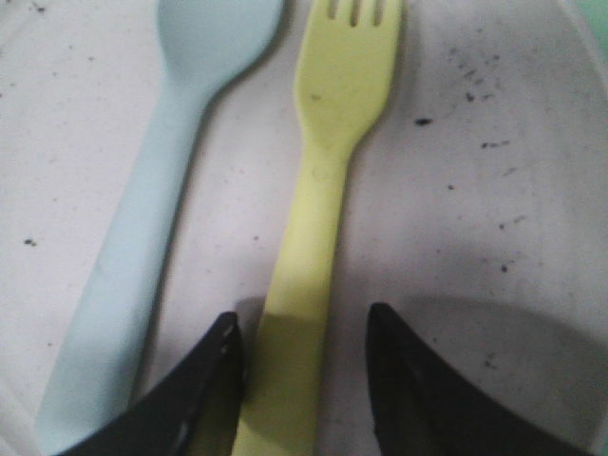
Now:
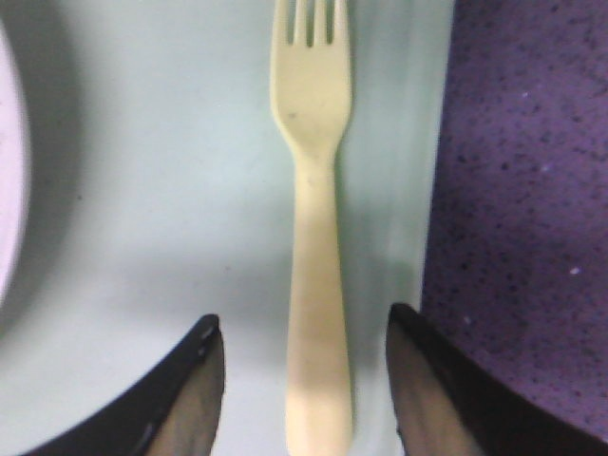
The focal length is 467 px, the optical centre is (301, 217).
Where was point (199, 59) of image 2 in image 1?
out of view
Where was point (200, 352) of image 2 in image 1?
on the gripper
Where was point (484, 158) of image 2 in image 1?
out of view
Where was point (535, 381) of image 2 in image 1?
out of view
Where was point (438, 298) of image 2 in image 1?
out of view
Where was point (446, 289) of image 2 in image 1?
out of view
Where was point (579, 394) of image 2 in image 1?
out of view
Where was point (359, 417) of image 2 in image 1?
out of view
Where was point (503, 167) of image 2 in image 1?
out of view
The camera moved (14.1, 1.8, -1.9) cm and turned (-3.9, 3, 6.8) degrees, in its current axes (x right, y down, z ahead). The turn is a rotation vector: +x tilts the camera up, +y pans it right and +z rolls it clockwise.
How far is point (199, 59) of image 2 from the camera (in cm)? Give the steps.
In image 1: out of view, so can't triangulate
Estimated depth ≈ 15.0 cm
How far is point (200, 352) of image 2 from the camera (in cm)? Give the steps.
In image 1: it moves with the camera, so can't triangulate
Estimated depth ≈ 9.2 cm
